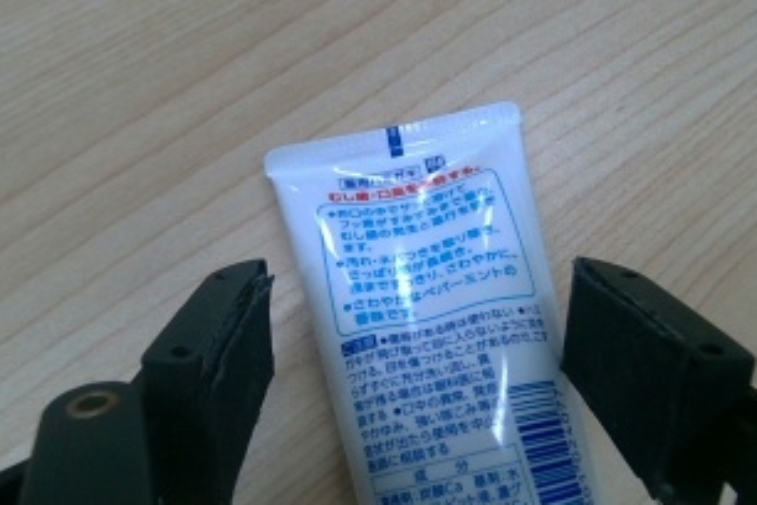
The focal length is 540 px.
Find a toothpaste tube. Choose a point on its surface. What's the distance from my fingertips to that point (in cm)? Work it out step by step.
Where the fingertips would meet: at (409, 303), depth ≈ 11.4 cm
Toothpaste tube: at (404, 196), depth ≈ 12.1 cm
Forward = object depth − fingertip depth = 12.1 − 11.4 = 0.7 cm
Right of the fingertips ≈ -0.1 cm
Down from the fingertips ≈ -2.3 cm
Distance = √(forward² + right² + down²) = √(0.7² + (-0.1)² + (-2.3)²) = 2.4 cm
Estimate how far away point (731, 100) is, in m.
0.137
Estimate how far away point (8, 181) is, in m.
0.135
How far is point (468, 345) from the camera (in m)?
0.101
